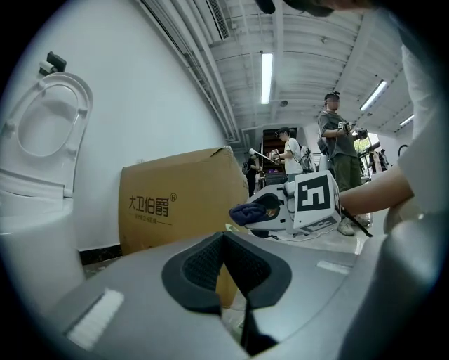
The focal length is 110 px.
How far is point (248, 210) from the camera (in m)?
0.225
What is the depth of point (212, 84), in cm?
154.5
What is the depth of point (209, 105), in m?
2.209
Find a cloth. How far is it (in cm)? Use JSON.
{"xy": [252, 210], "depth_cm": 22.4}
